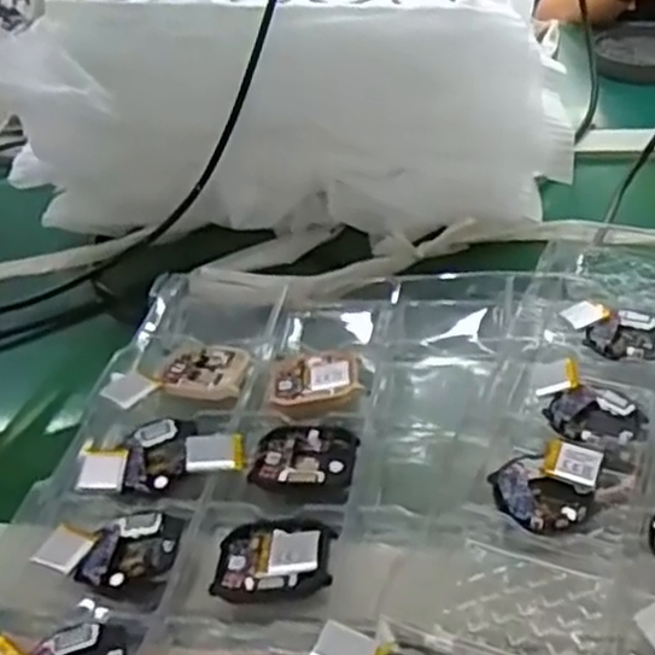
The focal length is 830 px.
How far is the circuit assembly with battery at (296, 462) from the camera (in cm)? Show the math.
Edge pixels: (254, 456), (356, 456)
Actual span ≈ 5.1 cm
Span in the image = 356 − 254 = 102 px
Depth = focal length × actual span ÷ span in the image = 830 × 5.1 ÷ 102 = 41.5 cm
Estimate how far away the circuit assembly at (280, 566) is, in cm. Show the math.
Edge pixels: (211, 584), (332, 580)
Actual span ≈ 5.4 cm
Span in the image = √((332 − 211)² + (584 − 580)²) = 121 px
Depth = focal length × actual span ÷ span in the image = 830 × 5.4 ÷ 121 = 37.0 cm
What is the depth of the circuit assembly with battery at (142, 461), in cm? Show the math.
Edge pixels: (81, 459), (186, 463)
Actual span ≈ 5.2 cm
Span in the image = √((186 − 81)² + (463 − 459)²) = 105 px
Depth = focal length × actual span ÷ span in the image = 830 × 5.2 ÷ 105 = 41.1 cm
